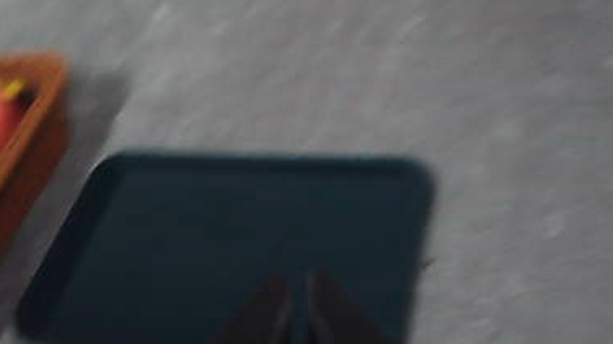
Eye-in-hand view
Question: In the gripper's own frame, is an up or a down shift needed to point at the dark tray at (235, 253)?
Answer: down

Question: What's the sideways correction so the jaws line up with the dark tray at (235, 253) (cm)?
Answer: left 3.9 cm

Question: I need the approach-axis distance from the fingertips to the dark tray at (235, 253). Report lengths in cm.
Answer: 31.3 cm

